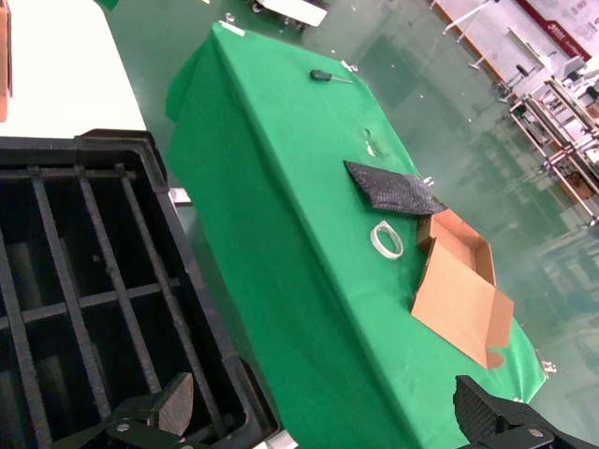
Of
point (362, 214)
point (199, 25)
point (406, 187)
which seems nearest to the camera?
point (362, 214)

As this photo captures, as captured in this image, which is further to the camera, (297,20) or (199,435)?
(297,20)

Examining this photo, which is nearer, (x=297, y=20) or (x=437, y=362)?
(x=437, y=362)

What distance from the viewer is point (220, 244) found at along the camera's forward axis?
0.967m

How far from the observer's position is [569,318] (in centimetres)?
351.1

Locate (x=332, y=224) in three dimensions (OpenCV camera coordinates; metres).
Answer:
(0.068, -0.006, 0.801)

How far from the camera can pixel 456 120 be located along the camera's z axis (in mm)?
4653

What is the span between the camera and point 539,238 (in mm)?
4190

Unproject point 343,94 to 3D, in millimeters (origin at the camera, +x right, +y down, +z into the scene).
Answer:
(135, -428, 1186)

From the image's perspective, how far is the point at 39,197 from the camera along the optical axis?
33.5cm

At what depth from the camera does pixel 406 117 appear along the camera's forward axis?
3716 millimetres

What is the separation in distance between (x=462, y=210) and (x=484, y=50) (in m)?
4.831

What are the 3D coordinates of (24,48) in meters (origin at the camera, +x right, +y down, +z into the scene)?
(-0.436, -0.282, 0.571)

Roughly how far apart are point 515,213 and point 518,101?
3.031m

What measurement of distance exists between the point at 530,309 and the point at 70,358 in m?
3.624

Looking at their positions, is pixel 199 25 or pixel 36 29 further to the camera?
pixel 199 25

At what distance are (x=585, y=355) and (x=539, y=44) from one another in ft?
17.391

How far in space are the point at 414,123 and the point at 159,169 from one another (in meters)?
3.740

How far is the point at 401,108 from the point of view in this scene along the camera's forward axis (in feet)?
12.232

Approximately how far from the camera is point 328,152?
3.117ft

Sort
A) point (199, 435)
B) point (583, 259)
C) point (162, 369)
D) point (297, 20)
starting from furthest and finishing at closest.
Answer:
point (583, 259)
point (297, 20)
point (162, 369)
point (199, 435)

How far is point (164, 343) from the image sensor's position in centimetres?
35.6

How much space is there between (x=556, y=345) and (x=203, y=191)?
336.1 cm
